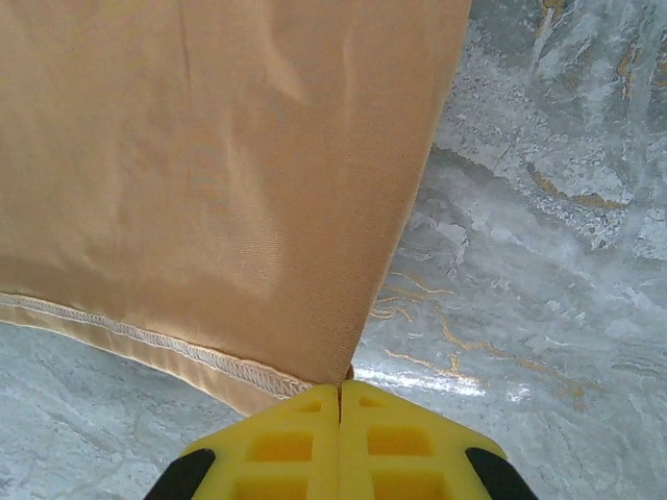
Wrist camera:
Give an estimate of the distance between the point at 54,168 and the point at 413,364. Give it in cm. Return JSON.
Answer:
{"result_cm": 20.1}
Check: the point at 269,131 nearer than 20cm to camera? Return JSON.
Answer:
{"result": true}
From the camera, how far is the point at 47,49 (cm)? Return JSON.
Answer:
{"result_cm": 19.2}
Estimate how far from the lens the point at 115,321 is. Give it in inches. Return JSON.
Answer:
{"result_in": 8.1}
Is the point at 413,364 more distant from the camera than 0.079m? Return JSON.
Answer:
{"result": true}
